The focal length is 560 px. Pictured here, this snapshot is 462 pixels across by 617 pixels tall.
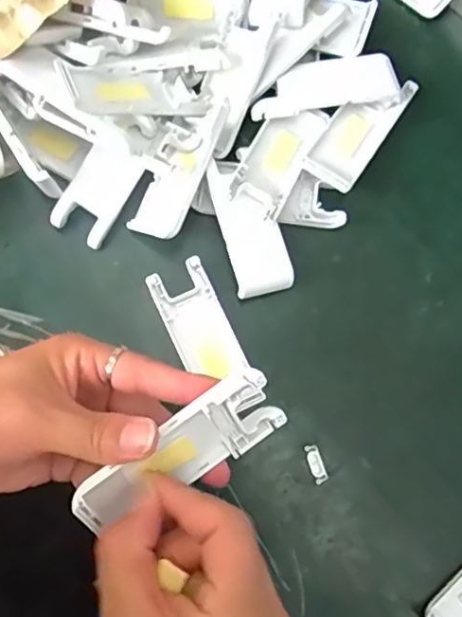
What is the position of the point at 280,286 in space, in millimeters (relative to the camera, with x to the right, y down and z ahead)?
(32, -14, 378)

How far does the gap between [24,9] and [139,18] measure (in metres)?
0.08

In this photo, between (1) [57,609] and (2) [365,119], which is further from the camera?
(2) [365,119]

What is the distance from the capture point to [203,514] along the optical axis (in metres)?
0.23

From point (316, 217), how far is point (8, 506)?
298 millimetres

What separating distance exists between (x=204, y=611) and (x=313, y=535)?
15.4cm

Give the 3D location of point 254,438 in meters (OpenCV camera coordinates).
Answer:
(0.011, 0.064, 0.277)

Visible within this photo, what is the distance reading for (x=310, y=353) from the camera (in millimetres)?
380

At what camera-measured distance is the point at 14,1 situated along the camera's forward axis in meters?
0.34

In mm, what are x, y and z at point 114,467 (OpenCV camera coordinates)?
(-53, 72, 250)

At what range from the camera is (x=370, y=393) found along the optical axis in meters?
0.37

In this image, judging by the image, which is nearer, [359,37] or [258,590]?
[258,590]

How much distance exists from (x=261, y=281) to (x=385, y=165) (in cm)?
12.1

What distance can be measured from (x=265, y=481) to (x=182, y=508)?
0.421 feet

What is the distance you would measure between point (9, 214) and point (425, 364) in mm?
303

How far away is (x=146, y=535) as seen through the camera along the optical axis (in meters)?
0.24

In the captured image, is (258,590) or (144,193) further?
(144,193)

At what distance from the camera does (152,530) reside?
0.24 meters

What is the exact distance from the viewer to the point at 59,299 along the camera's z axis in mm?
380

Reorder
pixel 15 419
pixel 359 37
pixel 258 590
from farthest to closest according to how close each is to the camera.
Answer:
1. pixel 359 37
2. pixel 15 419
3. pixel 258 590

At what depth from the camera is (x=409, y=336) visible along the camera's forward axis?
0.38m

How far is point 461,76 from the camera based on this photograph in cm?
41.9

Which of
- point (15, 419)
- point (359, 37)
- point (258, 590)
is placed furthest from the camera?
point (359, 37)
